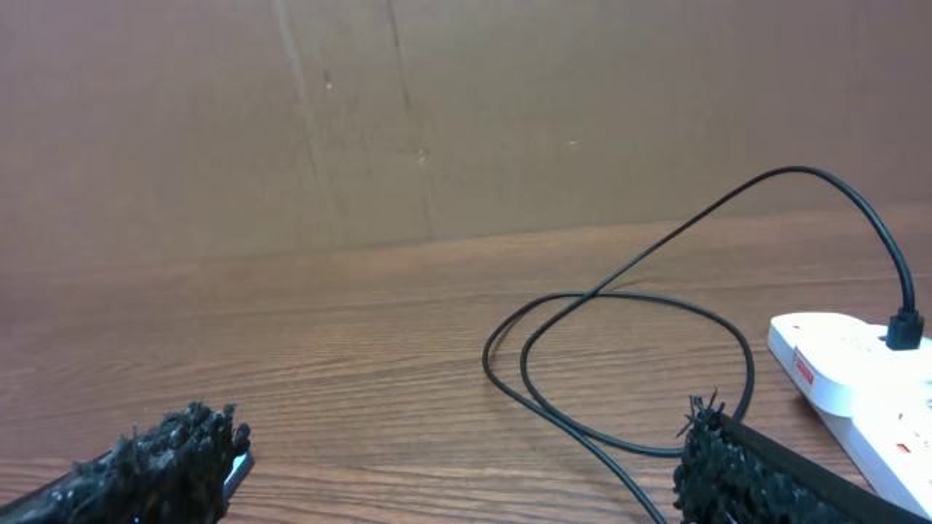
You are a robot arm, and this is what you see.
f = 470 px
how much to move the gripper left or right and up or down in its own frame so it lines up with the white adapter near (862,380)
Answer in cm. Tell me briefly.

Shift 21.7 centimeters right and 9.5 centimeters down.

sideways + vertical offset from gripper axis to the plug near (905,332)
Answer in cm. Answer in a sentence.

It's 24.3 centimeters right and 7.2 centimeters down in the gripper's frame.

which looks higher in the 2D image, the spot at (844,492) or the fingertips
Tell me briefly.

In the 2D image, the fingertips appear higher than the spot at (844,492).

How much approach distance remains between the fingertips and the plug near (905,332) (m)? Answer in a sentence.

The approach-axis offset between the TCP and the plug near (905,332) is 0.148 meters.

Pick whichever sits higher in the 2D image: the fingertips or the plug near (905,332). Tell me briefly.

The plug near (905,332) is higher in the 2D image.

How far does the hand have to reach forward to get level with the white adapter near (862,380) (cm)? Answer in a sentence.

The fingertips would draw level with the white adapter near (862,380) after a forward move of 13.4 centimeters.

